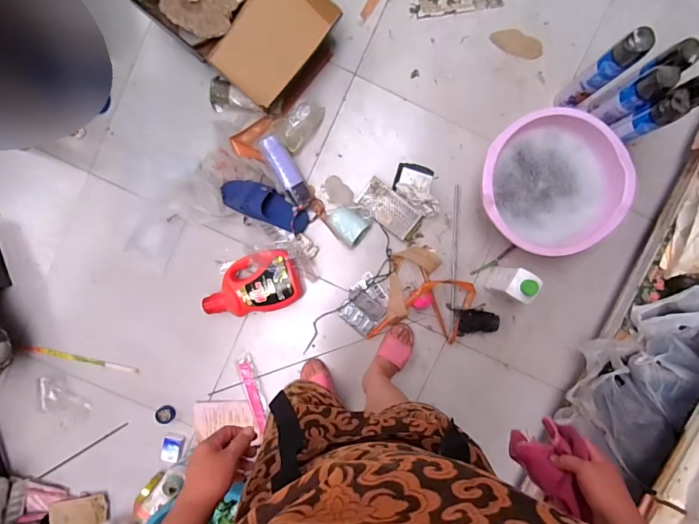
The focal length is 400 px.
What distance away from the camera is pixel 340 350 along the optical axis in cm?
123.6

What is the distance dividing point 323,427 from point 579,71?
47.53 inches

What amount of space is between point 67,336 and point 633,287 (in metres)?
1.670

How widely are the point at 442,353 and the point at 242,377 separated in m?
0.614

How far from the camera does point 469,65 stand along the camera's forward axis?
116.9 centimetres

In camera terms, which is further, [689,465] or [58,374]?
[58,374]

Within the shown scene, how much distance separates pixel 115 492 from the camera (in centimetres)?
120.6

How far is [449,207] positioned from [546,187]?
0.889 ft

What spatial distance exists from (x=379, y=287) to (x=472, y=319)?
0.970ft

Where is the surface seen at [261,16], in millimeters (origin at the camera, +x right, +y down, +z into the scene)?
(-234, -662, 1136)

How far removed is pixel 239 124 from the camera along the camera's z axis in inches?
47.85

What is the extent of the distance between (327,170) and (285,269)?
320 mm

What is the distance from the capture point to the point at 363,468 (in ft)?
0.922

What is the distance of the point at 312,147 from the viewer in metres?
1.190

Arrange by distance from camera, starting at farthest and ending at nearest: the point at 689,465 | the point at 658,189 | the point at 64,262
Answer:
1. the point at 64,262
2. the point at 658,189
3. the point at 689,465

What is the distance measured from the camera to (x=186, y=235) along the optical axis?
1.218m

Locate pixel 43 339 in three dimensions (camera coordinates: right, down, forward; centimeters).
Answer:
(-91.6, 23.8, 122.6)

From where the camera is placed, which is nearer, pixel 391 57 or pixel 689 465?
pixel 689 465

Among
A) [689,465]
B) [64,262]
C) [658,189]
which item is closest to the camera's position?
[689,465]

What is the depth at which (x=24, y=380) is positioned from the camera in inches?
48.13

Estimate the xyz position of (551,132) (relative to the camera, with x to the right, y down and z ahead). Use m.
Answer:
(0.557, -0.353, 1.090)

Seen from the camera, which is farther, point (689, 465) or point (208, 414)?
point (208, 414)

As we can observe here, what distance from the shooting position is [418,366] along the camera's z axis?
1.202 m
